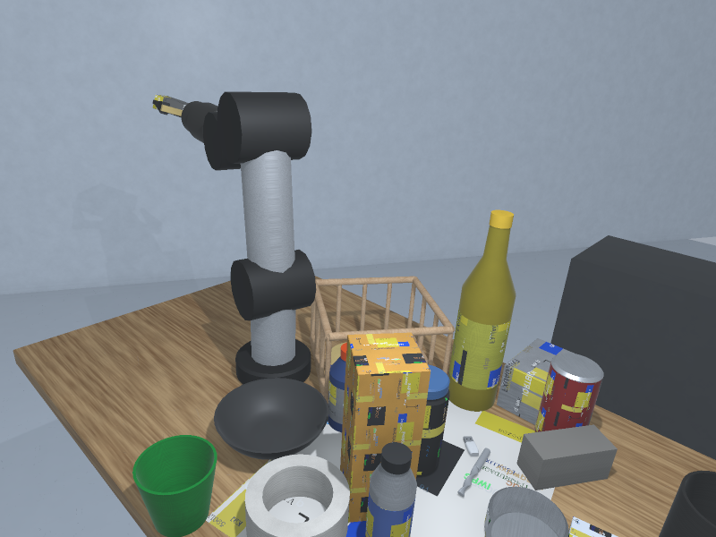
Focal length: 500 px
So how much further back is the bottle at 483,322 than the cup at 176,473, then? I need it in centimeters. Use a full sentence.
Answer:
The camera's distance to the bottle at 483,322 is greater than its distance to the cup at 176,473 by 12.0 cm.
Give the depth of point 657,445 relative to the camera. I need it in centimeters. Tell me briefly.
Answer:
The camera's distance to point 657,445 comes out to 70.8 cm.
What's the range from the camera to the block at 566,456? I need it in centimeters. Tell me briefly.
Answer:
The depth of the block at 566,456 is 60.7 cm.
